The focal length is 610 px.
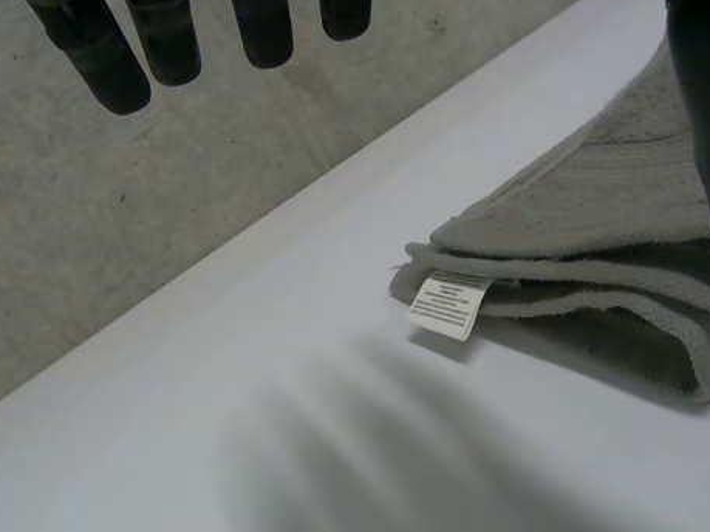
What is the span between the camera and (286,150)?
69.0cm

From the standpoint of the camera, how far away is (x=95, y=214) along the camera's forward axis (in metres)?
0.619

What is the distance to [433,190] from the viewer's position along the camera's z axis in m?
0.447

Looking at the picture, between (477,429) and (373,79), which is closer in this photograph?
(477,429)

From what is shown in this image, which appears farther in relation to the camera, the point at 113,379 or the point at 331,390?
the point at 113,379

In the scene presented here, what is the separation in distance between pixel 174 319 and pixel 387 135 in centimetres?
33.3

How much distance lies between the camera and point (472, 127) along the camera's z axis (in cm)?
54.4

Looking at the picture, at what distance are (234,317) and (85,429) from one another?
12.3cm

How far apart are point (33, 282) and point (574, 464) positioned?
575mm

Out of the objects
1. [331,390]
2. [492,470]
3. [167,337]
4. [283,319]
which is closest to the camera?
[492,470]

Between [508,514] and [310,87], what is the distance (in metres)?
0.587

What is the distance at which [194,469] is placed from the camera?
0.292 meters

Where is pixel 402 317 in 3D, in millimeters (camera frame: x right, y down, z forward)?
(24, 26, 311)

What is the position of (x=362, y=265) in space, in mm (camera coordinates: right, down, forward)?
(5, 0, 399)

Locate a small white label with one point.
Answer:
(449,306)

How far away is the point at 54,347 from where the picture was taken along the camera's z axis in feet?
2.044

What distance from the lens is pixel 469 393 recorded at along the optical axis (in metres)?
0.235

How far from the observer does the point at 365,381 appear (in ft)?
0.916
